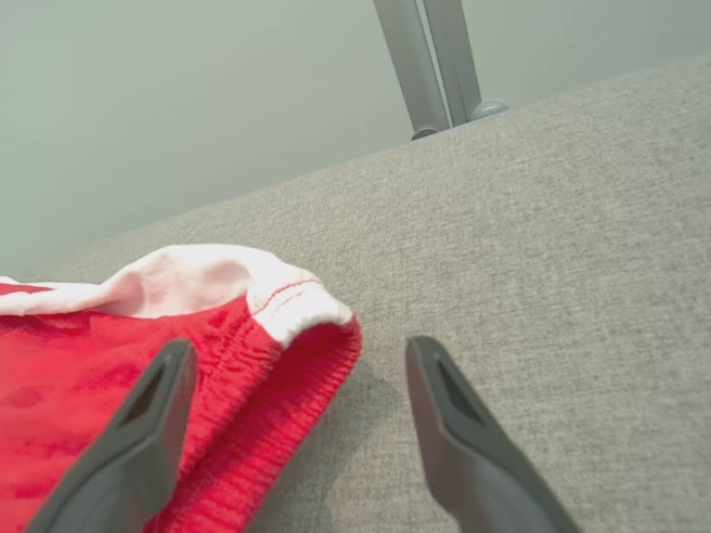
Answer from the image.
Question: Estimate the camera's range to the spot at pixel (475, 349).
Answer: About 6.3 inches from the camera.

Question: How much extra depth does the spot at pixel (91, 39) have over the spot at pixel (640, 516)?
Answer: Depth difference is 17.5 inches.

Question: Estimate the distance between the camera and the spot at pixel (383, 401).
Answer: Roughly 6.1 inches.

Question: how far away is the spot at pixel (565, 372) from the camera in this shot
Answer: Close to 5.7 inches.

